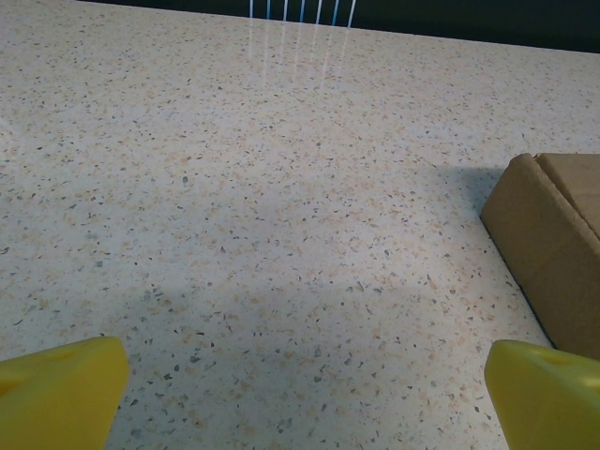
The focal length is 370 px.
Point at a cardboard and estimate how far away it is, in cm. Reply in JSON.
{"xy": [540, 215], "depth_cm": 18.3}
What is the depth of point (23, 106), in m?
0.246
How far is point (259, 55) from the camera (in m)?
0.330
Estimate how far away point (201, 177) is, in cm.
22.3
